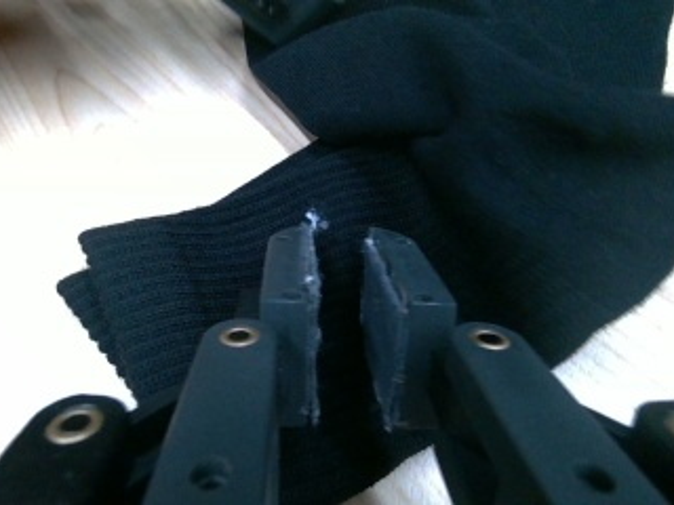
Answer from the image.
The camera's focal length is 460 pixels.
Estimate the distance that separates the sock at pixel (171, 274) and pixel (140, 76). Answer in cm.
It comes to 8.8 cm.

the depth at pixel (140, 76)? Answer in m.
Roughly 0.147 m from the viewpoint.

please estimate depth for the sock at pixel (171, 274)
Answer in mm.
Approximately 94 mm.

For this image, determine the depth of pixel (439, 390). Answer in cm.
Approximately 7.2 cm.

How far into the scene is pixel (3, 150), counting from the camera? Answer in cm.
Roughly 13.0 cm.

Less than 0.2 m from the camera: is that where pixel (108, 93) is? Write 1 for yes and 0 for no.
1

